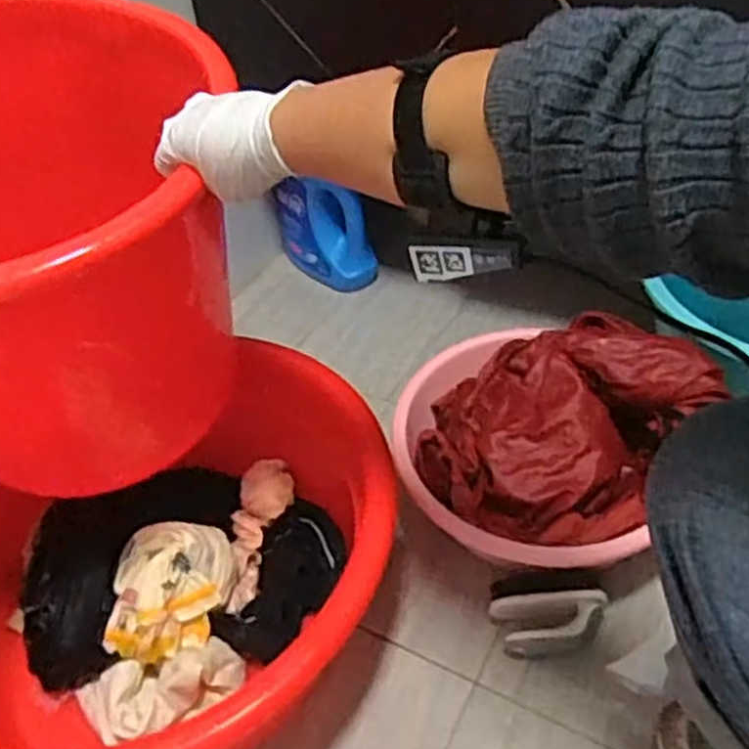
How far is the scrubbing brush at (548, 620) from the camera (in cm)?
76.3
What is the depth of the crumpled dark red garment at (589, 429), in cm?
84.3
